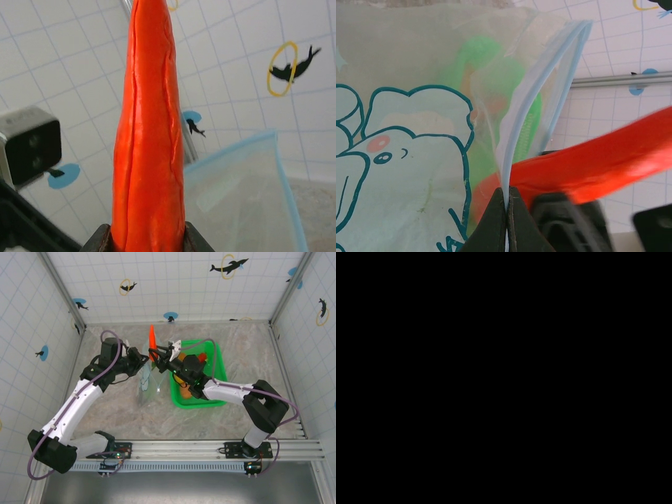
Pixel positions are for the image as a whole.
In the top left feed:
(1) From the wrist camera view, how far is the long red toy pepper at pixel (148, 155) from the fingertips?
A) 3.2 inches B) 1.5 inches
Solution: B) 1.5 inches
